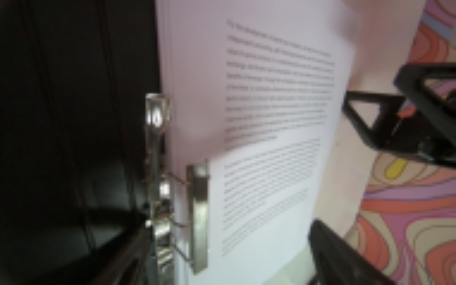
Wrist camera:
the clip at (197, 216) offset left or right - Left by 0.02 m.
